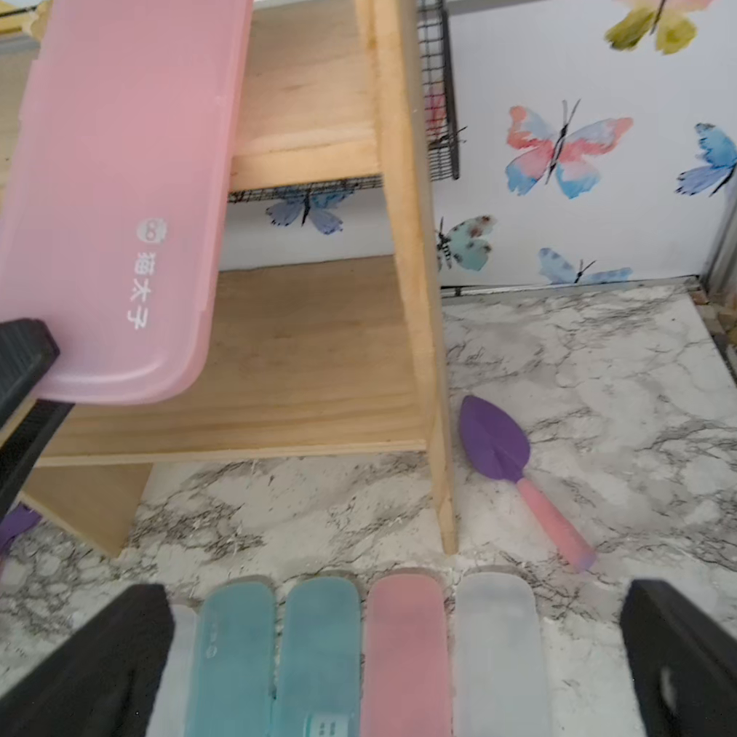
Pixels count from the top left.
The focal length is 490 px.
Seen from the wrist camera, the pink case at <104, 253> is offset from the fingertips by 9.9 centimetres left.
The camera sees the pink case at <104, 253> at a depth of 17.1 centimetres.
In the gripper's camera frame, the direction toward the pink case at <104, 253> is up.
